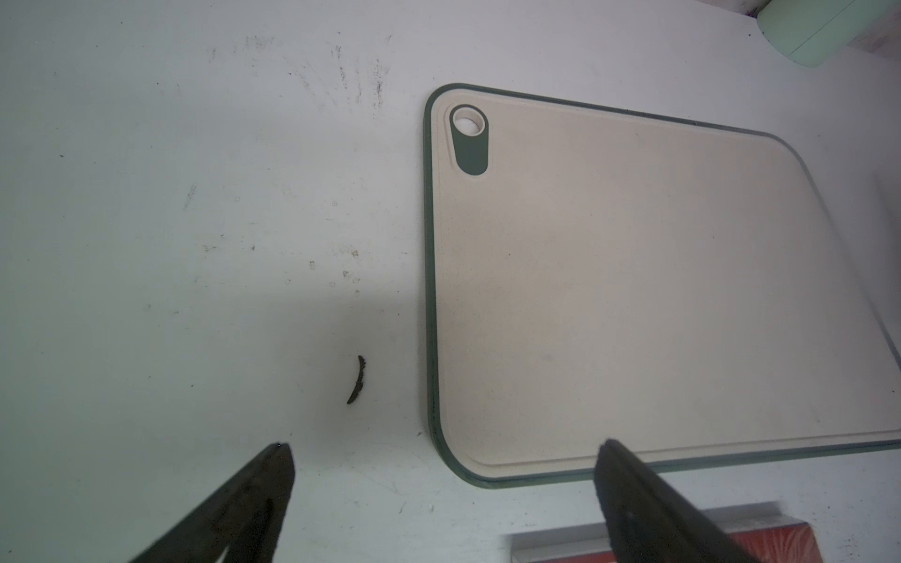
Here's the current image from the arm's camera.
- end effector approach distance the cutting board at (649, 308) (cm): 13.9
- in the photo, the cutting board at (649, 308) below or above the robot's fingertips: above
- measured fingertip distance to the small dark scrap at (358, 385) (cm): 10.1
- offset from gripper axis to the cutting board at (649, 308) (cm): 15.2 right / 3.8 down
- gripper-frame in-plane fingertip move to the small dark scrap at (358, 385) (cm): 5.1 left / 4.6 down
